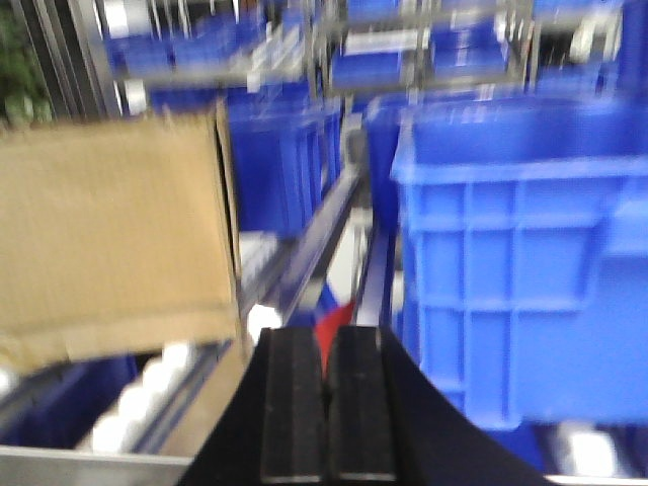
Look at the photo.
> Which is the far one, the spot at 294,439 or the spot at 95,144?
The spot at 95,144 is the farther one.
> The spot at 566,357: how much farther than the spot at 444,449?
Just about 23.1 cm.
> Depth to the spot at 418,464, please.
6.9 cm, roughly.
> Say the depth of the spot at 90,198.
Estimated at 40.3 cm.
> Estimate depth: the spot at 213,211.
Looks like 41.2 cm.
> How far would I have to move to get from the spot at 90,198 to the spot at 213,211 in a straight line?
It comes to 9.6 cm.
